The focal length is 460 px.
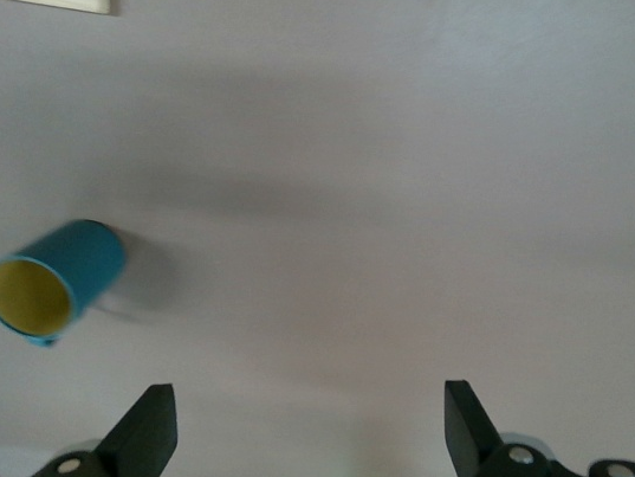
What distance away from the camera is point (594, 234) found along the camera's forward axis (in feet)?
1.390

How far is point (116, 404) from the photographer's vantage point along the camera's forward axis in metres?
0.570

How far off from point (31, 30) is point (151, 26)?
0.111 metres

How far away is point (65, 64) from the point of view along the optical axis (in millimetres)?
420

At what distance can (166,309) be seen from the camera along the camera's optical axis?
510mm

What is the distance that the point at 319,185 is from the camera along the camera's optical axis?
0.436 metres

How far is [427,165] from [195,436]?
1.410 feet

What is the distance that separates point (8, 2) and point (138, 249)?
24.6cm

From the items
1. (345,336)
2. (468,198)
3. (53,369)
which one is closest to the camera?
(468,198)

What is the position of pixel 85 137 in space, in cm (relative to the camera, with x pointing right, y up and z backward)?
(-22.2, 9.7, -44.5)

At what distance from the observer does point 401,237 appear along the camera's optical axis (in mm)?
447

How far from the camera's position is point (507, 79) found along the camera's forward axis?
14.99 inches

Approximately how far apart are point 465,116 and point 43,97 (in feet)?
1.281

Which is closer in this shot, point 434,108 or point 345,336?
point 434,108

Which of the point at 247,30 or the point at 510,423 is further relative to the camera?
the point at 510,423

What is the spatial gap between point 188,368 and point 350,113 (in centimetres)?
34.2

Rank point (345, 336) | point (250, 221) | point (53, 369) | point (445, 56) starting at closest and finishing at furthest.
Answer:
point (445, 56)
point (250, 221)
point (345, 336)
point (53, 369)

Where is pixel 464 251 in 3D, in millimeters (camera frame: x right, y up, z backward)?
(145, -13, -445)

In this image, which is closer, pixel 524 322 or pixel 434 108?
pixel 434 108

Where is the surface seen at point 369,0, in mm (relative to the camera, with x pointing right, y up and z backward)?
(43, 198, -370)

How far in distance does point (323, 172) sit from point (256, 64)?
113mm

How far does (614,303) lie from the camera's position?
17.64 inches

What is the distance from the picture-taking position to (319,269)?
47.0cm
